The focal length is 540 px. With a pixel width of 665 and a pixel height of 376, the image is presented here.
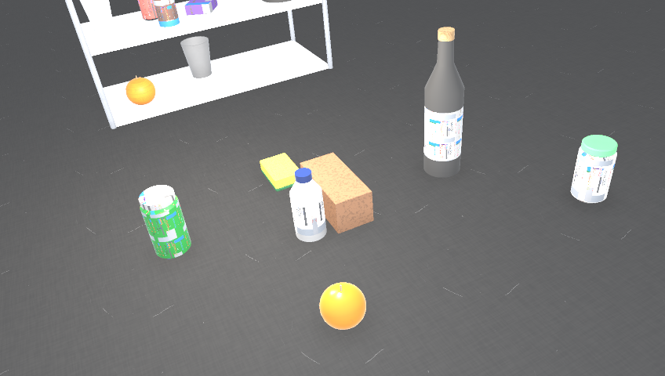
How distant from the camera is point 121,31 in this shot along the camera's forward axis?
4.816ft

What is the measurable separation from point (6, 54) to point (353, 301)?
1.89m

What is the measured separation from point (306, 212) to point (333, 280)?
132 millimetres

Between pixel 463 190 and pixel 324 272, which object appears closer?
pixel 324 272

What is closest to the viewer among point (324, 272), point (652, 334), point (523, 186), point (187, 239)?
point (652, 334)

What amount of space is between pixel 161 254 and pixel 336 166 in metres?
0.37

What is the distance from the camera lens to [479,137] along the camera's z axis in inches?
49.49

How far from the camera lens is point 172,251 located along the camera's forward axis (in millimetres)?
983

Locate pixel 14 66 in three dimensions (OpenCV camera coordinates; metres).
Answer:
(-1.127, -0.432, 1.931)

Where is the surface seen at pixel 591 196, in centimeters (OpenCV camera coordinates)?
(48.0, 1.5, 100.9)

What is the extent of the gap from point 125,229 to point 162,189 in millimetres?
185

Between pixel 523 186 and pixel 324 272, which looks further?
pixel 523 186

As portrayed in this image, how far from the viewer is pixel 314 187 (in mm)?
956

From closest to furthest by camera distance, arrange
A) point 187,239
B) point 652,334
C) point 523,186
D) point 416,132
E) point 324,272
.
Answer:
point 652,334
point 324,272
point 187,239
point 523,186
point 416,132

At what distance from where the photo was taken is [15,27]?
234.1 centimetres

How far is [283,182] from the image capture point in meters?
1.14

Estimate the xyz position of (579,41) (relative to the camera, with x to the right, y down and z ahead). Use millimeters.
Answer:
(759, -449, 1672)

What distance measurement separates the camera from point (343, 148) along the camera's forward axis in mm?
1269

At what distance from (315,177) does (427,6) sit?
1.29m

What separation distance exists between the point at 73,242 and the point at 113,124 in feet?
1.57

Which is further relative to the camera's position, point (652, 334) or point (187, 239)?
point (187, 239)

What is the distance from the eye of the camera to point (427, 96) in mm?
1056

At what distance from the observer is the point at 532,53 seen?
162.8 cm
